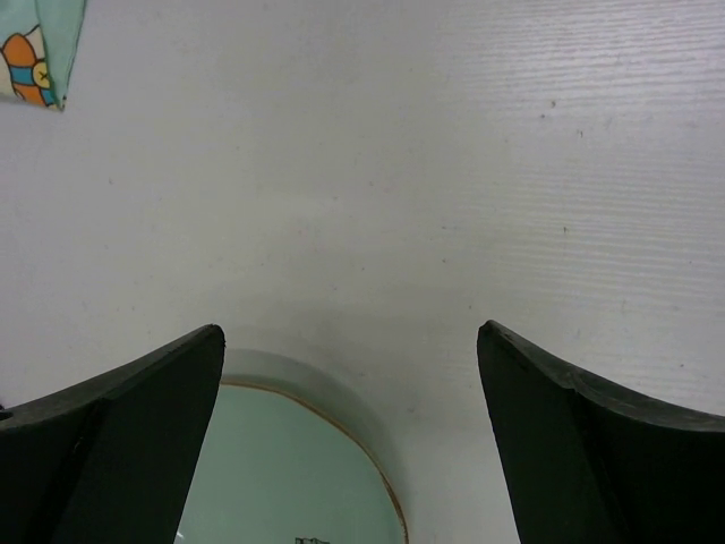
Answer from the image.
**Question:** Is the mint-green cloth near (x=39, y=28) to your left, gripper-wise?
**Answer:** yes

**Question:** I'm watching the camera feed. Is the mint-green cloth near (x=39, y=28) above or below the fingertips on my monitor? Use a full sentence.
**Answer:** In the camera image, the mint-green cloth near (x=39, y=28) is above the fingertips.

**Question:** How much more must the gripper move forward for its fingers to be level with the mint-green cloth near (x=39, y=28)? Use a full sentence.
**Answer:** The gripper's remaining advance to be level with the mint-green cloth near (x=39, y=28) is 8.1 inches.

